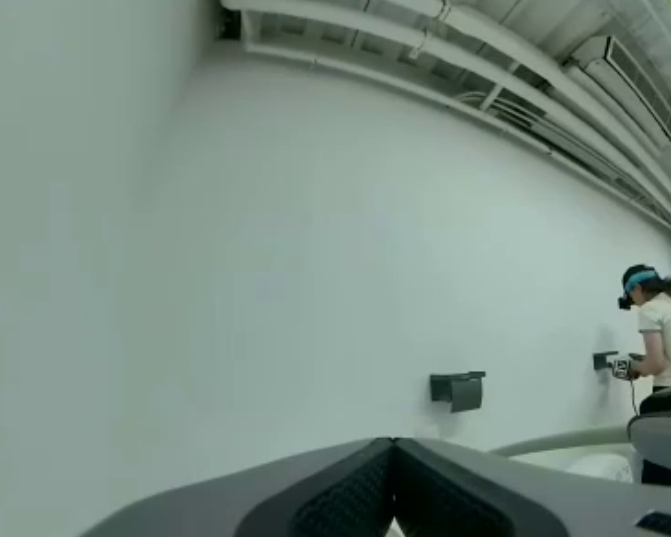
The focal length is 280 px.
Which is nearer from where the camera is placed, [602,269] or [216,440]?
[216,440]

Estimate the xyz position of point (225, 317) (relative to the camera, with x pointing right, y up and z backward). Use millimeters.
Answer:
(-323, -135, -802)

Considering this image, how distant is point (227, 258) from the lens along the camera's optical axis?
2.834 feet

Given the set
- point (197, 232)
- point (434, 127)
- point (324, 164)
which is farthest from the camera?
point (434, 127)

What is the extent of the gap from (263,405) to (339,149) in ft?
3.154

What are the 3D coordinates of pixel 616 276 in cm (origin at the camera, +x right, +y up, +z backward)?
(196.9, 0.1, -135.0)

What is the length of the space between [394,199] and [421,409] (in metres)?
0.793

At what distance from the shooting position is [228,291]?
2.721ft

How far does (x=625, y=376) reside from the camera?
0.909 meters

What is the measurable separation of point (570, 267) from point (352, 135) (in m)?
1.380

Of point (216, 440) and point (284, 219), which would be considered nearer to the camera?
point (216, 440)

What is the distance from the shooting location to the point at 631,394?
1009 millimetres

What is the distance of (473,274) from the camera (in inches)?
40.98

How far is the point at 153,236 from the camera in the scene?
83.9 cm

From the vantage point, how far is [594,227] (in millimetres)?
1465

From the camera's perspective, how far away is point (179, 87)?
1.035 meters

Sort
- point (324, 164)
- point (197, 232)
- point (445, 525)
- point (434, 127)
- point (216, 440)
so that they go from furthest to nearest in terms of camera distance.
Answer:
point (434, 127), point (324, 164), point (197, 232), point (216, 440), point (445, 525)

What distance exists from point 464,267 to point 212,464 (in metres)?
1.097

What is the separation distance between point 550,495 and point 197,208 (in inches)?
40.40

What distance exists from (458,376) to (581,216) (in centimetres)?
164.5

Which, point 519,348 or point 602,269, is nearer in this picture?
point 519,348

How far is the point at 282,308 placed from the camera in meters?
0.844

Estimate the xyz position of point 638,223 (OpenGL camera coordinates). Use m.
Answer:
(2.994, 0.582, -1.785)
